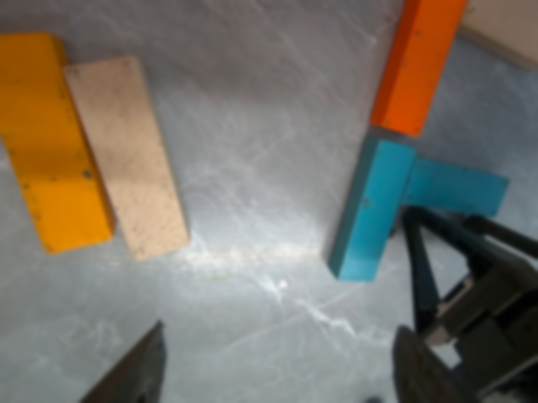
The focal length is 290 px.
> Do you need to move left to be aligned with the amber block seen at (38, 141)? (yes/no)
Yes.
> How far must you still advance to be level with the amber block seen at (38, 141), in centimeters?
5.3
